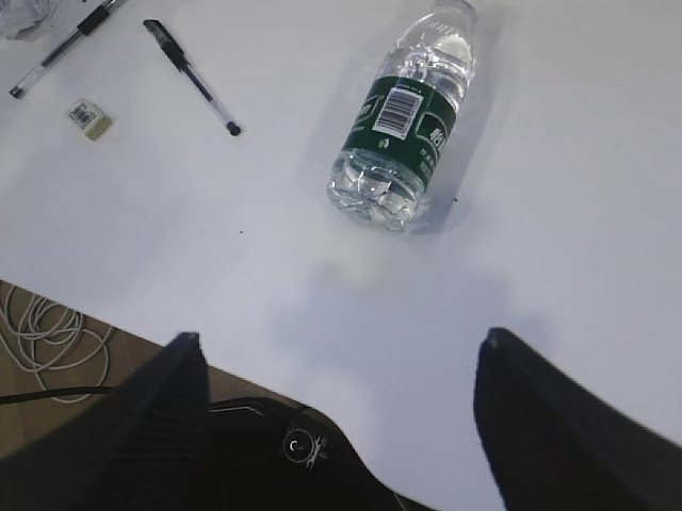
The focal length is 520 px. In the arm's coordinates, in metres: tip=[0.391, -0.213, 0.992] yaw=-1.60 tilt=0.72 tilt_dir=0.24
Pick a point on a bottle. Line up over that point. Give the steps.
Bottle: pixel (410, 118)
Going straight down, the gripper lands at: (411, 363)
Gap right in the picture ≈ 0.009 m
Gap up in the picture ≈ 0.143 m
Picture right, in the arm's axes = (cos(yaw), sin(yaw)) = (cos(-1.60), sin(-1.60)) = (-0.029, -1.000)
Picture up, in the arm's axes = (-sin(yaw), cos(yaw)) = (1.000, -0.029)
Move = gap right * picture right + gap up * picture up = 0.009 * (-0.029, -1.000) + 0.143 * (1.000, -0.029) = (0.143, -0.013) m
Target = tip + move = (0.391, -0.213) + (0.143, -0.013) = (0.534, -0.226) m
Distance to move = sqrt(0.143^2 + (-0.013)^2) = 0.144 m
Lined up already (within 0.02 m)? 0.144 >= 0.02, so no
